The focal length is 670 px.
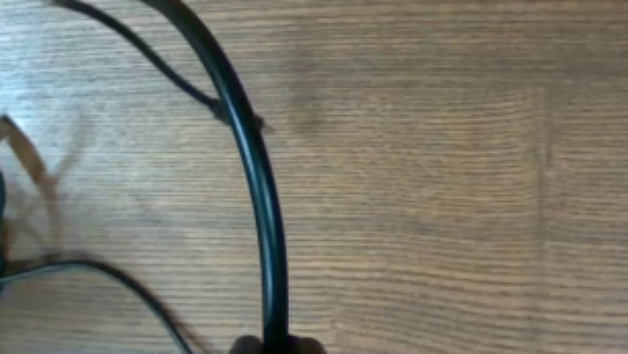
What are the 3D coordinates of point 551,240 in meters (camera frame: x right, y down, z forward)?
(0.086, 0.022, 0.247)

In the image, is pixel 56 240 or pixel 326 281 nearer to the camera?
pixel 326 281

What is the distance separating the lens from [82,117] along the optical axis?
27.9 centimetres

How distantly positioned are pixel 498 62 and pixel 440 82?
0.022m

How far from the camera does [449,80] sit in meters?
0.250

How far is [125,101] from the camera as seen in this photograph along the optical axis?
0.902ft

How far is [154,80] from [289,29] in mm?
61

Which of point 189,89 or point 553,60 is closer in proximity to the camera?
point 553,60

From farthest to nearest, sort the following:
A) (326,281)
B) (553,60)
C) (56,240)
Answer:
(56,240), (326,281), (553,60)

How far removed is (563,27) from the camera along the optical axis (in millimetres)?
242

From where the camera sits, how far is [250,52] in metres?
0.263

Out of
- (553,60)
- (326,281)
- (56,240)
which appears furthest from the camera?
(56,240)

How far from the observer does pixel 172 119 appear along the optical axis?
0.271 meters

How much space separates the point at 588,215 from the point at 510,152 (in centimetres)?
3.5

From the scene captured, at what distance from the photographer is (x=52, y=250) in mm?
286

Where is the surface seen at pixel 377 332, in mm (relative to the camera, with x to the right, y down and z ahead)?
(24, 59, 261)

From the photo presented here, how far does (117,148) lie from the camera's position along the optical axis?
10.90 inches

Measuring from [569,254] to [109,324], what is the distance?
0.186 m

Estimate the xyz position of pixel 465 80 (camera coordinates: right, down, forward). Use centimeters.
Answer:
(5.6, -3.6, 24.9)

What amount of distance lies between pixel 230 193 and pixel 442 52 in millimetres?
100

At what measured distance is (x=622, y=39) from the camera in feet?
0.782

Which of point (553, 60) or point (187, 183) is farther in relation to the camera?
point (187, 183)

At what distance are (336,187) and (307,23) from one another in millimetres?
65
